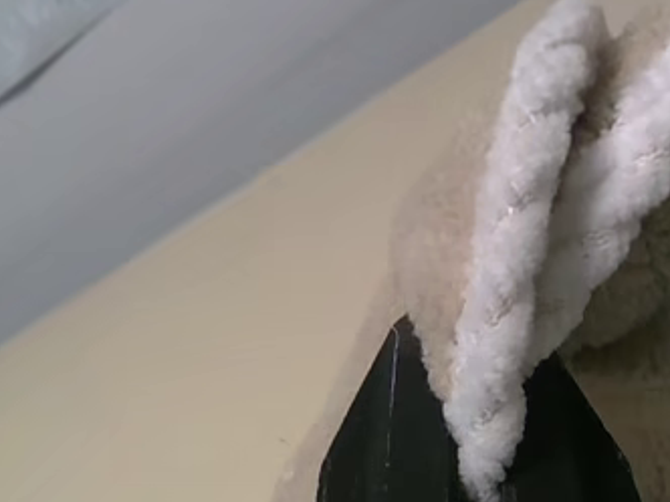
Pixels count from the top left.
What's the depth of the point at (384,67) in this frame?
The depth is 83.4 centimetres.

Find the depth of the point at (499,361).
The depth is 8.9 centimetres.

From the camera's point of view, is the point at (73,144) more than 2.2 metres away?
No

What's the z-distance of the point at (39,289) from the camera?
Looks like 100.9 centimetres.

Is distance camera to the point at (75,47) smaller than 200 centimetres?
Yes

